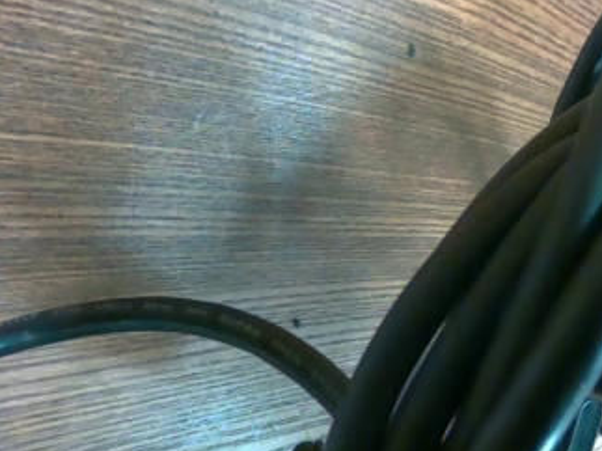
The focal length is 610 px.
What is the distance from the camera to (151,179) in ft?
0.44

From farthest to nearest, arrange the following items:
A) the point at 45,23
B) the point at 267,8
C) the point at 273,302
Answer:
the point at 273,302, the point at 267,8, the point at 45,23

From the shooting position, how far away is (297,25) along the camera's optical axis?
14.6 centimetres

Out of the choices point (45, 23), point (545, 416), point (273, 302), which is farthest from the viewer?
point (273, 302)

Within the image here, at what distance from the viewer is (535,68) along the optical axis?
0.678ft

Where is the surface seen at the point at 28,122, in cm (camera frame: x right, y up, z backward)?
(-4.9, 1.9, -11.7)

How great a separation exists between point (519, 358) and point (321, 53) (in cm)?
10.6

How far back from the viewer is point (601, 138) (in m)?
0.07

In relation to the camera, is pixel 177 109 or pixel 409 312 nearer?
pixel 409 312

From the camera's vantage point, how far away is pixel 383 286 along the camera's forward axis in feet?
0.61

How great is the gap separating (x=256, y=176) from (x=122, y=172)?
32mm

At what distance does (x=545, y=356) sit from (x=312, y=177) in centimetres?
10.4

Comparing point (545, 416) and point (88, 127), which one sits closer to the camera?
point (545, 416)

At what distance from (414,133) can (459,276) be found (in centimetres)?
10.8

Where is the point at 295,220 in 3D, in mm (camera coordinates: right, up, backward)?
(-1, 1, -159)

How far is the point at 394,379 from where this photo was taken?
75 mm

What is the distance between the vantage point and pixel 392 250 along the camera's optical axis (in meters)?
0.18

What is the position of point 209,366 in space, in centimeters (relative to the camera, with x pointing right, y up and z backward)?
(-2.2, -3.6, -15.4)

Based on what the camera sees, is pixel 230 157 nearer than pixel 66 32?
No

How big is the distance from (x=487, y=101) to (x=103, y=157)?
0.406 ft

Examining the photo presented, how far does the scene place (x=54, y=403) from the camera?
133 mm

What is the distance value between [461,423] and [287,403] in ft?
0.37

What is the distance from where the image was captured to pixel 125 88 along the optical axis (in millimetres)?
126
